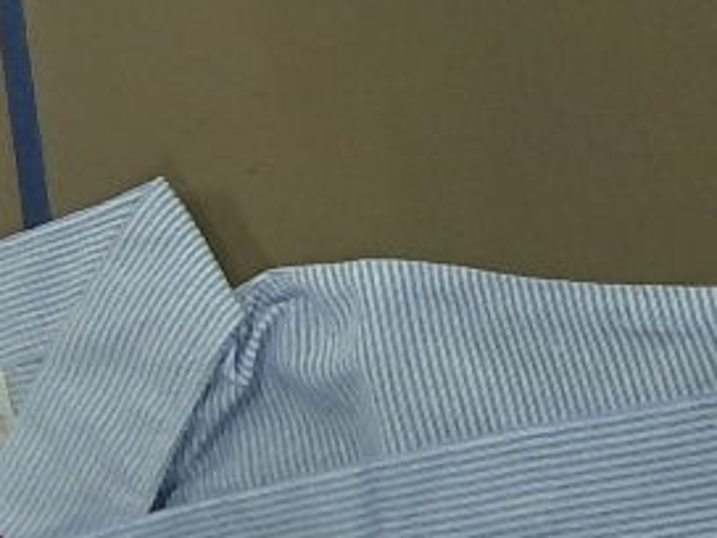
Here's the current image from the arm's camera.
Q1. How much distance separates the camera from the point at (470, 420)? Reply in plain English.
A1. The distance between the lens and the point at (470, 420) is 310 millimeters.

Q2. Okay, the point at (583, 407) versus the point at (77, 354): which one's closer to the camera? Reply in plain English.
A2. Comparing the point at (583, 407) with the point at (77, 354), the nearer to the camera is the point at (583, 407).

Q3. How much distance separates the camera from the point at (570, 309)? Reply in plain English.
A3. Seen from the camera, the point at (570, 309) lies at a depth of 296 millimeters.

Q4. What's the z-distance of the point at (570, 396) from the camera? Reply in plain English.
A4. The z-distance from the camera to the point at (570, 396) is 298 millimeters.

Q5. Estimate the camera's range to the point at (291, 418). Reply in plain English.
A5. The depth of the point at (291, 418) is 334 millimeters.

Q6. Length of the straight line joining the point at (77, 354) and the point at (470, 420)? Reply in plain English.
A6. The distance of the point at (77, 354) from the point at (470, 420) is about 121 millimeters.

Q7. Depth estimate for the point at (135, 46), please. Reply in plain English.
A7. From the viewpoint of this photo, the point at (135, 46) is 358 millimeters away.

